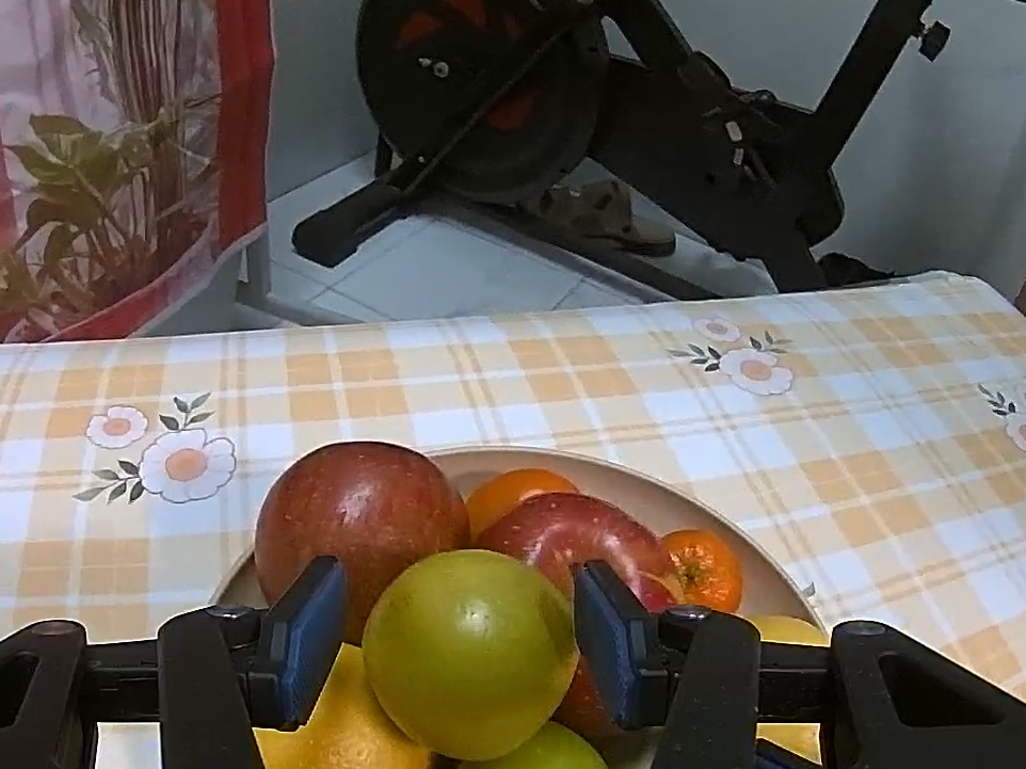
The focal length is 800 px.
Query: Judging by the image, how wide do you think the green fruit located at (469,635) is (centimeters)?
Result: It measures about 4.4 cm.
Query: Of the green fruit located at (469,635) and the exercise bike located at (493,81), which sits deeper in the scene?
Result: Probably the exercise bike.
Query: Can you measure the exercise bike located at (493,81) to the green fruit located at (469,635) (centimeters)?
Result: Around 116.1 cm, point to point.
